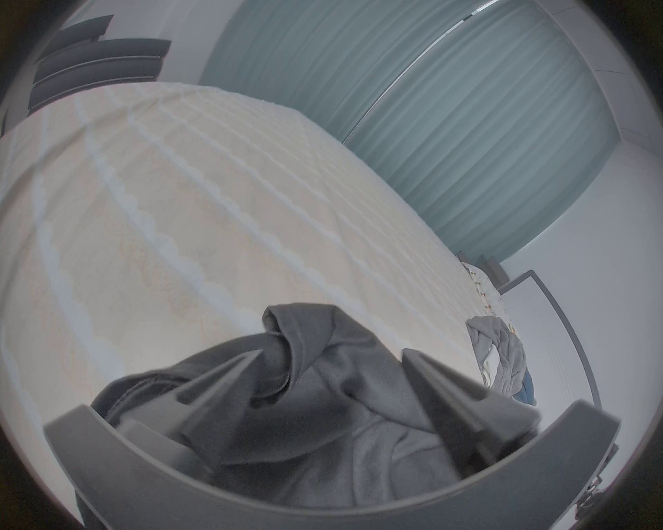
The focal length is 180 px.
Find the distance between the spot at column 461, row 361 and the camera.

around 27.8 centimeters

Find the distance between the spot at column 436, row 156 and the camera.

around 101.7 centimeters

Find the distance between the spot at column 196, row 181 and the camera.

around 14.7 centimeters

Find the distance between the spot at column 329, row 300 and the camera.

around 17.1 centimeters

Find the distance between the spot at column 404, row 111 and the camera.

around 91.0 centimeters

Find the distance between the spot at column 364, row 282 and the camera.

around 22.4 centimeters

